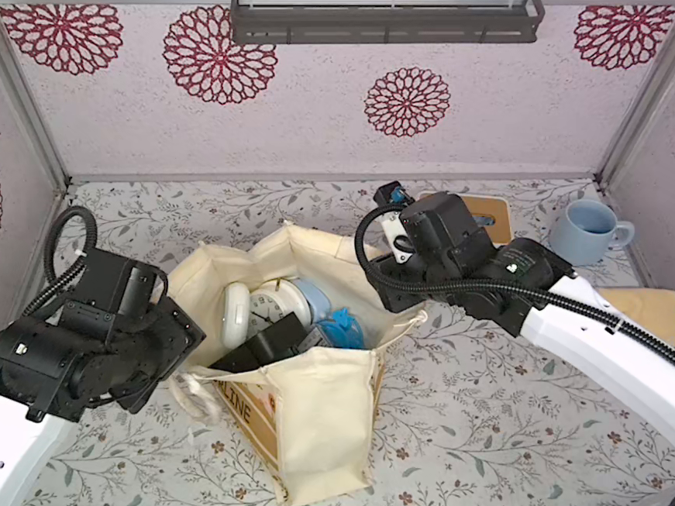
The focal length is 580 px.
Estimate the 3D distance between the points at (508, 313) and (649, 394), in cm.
12.5
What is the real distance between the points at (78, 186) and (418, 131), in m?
0.732
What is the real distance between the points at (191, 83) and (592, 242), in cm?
81.4
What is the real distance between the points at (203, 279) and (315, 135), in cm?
52.8
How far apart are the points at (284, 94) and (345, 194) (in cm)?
23.9
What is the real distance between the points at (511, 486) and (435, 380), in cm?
18.6
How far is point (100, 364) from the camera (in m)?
0.473
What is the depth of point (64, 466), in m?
0.858
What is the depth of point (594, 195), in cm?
121.3
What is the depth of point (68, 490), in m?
0.835
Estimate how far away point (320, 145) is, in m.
1.221
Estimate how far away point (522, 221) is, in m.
1.162
